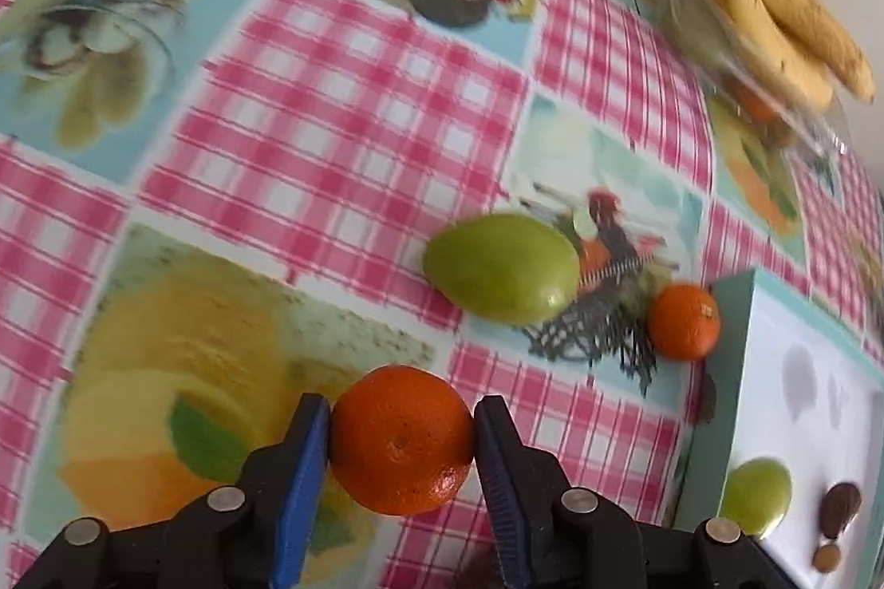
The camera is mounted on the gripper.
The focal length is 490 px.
1. Do you think the green fruit at pixel 509,268 is too wide for the gripper fingers if they open to 0.08 m?
A) No
B) Yes
A
2. In the displayed image, does the green fruit at pixel 509,268 lie down or up relative to the orange at pixel 403,434?
A) up
B) down
A
